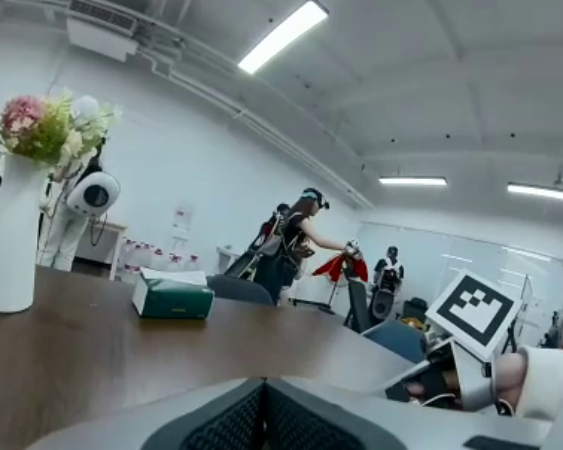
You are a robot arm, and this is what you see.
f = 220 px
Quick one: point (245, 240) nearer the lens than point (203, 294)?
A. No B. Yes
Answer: A
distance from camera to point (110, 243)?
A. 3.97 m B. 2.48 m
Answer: B
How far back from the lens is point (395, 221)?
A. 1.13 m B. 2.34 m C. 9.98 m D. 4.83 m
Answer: D
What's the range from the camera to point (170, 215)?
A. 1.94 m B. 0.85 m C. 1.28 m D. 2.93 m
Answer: D
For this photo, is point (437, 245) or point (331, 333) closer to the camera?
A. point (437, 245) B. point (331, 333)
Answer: B
